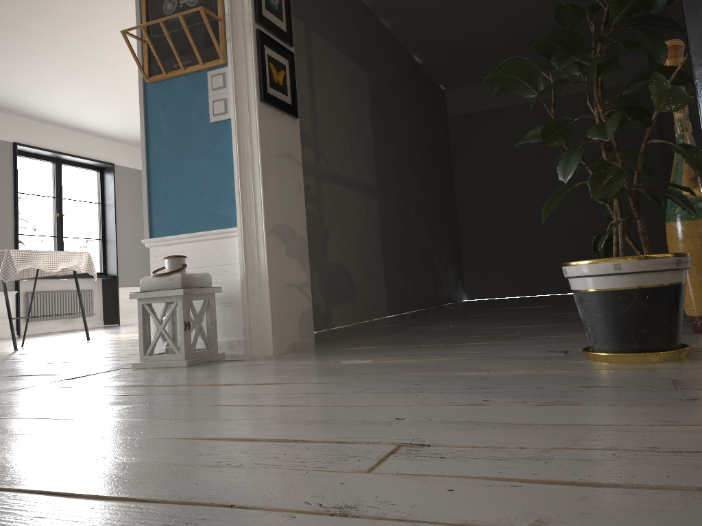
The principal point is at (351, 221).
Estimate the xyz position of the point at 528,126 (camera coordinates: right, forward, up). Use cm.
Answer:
(242, 826, 130)

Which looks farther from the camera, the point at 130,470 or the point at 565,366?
the point at 565,366

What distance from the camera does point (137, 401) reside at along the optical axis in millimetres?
1700

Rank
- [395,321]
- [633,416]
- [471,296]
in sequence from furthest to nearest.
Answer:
[471,296] > [395,321] > [633,416]

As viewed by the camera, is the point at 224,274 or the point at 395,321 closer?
the point at 224,274

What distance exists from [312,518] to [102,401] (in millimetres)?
1267

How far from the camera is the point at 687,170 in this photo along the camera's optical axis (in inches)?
88.9

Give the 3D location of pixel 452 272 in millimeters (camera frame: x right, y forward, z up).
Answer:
(1310, 7857, -657)

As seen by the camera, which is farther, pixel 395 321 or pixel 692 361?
pixel 395 321

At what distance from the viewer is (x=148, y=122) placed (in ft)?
10.2

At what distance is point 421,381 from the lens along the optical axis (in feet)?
5.48

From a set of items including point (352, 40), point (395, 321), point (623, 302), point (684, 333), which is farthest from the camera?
point (352, 40)

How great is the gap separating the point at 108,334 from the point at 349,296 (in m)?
3.10

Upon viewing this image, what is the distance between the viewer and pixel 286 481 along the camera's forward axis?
86cm

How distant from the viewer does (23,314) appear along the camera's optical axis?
332 inches

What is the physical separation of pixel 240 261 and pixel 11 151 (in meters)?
6.94

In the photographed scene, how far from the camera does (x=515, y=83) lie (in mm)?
1992

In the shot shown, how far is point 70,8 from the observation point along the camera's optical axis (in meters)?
5.51

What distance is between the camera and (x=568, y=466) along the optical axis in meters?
0.83

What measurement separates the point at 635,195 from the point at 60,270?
5152 millimetres

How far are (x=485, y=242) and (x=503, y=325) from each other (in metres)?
5.11

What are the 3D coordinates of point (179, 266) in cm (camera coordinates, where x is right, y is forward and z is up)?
(-76, 269, -20)

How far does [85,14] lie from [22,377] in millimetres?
4117
